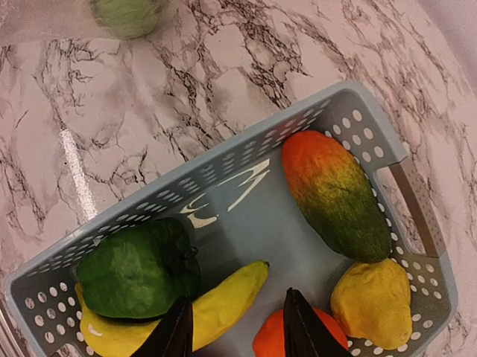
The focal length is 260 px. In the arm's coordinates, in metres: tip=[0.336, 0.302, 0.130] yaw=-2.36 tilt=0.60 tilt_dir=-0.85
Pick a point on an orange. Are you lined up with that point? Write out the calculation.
Orange: pixel (267, 346)
Where the gripper would land if it went straight down: (227, 257)
Gap right in the picture ≈ 0.027 m
Gap up in the picture ≈ -0.062 m
Picture right, in the arm's axes = (cos(yaw), sin(yaw)) = (cos(-2.36), sin(-2.36)) = (-0.710, -0.704)
Picture up, in the arm's axes = (-sin(yaw), cos(yaw)) = (0.704, -0.710)
Move = gap right * picture right + gap up * picture up = 0.027 * (-0.710, -0.704) + (-0.062) * (0.704, -0.710) = (-0.063, 0.025) m
Goal = tip + move = (0.336, 0.302) + (-0.063, 0.025) = (0.273, 0.327) m
Distance to move = sqrt((-0.063)^2 + 0.025^2) = 0.068 m
Lined up (within 0.02 m)? 0.068 >= 0.02, so no
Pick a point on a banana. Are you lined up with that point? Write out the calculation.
Banana: pixel (217, 305)
Where the gripper would land if it went straight down: (227, 257)
Gap right in the picture ≈ -0.008 m
Gap up in the picture ≈ -0.023 m
Picture right, in the arm's axes = (cos(yaw), sin(yaw)) = (cos(-2.36), sin(-2.36)) = (-0.710, -0.704)
Picture up, in the arm's axes = (-sin(yaw), cos(yaw)) = (0.704, -0.710)
Move = gap right * picture right + gap up * picture up = -0.008 * (-0.710, -0.704) + (-0.023) * (0.704, -0.710) = (-0.011, 0.022) m
Goal = tip + move = (0.336, 0.302) + (-0.011, 0.022) = (0.325, 0.324) m
Distance to move = sqrt((-0.011)^2 + 0.022^2) = 0.025 m
Lined up (within 0.02 m)? 0.025 >= 0.02, so no
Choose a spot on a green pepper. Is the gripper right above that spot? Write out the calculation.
Green pepper: pixel (135, 271)
Where the gripper would land if it went straight down: (227, 257)
Gap right in the picture ≈ -0.059 m
Gap up in the picture ≈ 0.001 m
Picture right, in the arm's axes = (cos(yaw), sin(yaw)) = (cos(-2.36), sin(-2.36)) = (-0.710, -0.704)
Picture up, in the arm's axes = (-sin(yaw), cos(yaw)) = (0.704, -0.710)
Move = gap right * picture right + gap up * picture up = -0.059 * (-0.710, -0.704) + 0.001 * (0.704, -0.710) = (0.043, 0.041) m
Goal = tip + move = (0.336, 0.302) + (0.043, 0.041) = (0.379, 0.343) m
Distance to move = sqrt(0.043^2 + 0.041^2) = 0.059 m
Lined up (within 0.02 m)? 0.059 >= 0.02, so no
